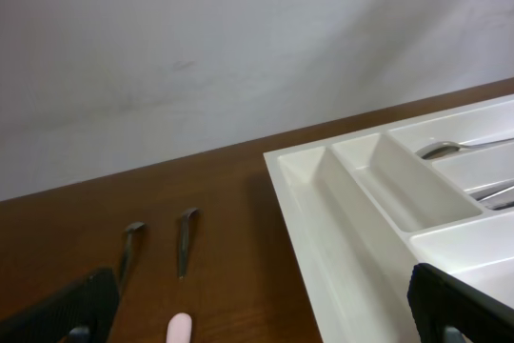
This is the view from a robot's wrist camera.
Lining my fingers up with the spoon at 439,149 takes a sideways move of 25.5 cm right.
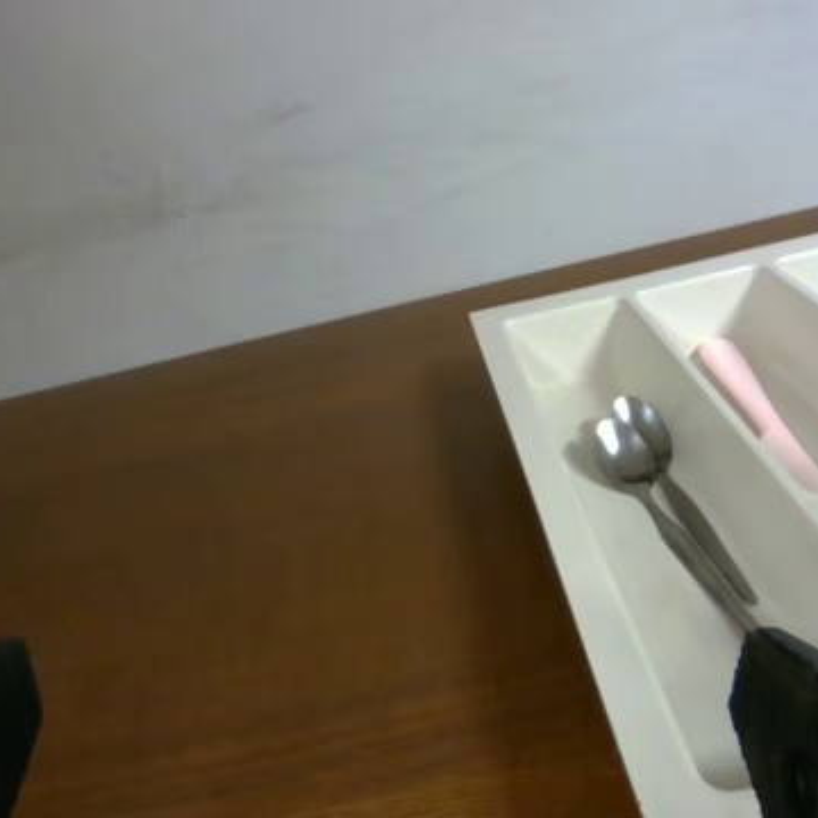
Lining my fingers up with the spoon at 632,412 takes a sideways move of 12.3 cm right.
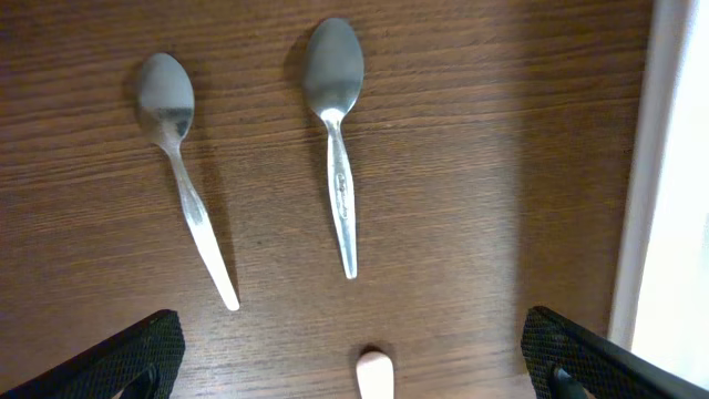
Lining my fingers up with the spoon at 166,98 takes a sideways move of 8.5 cm left.
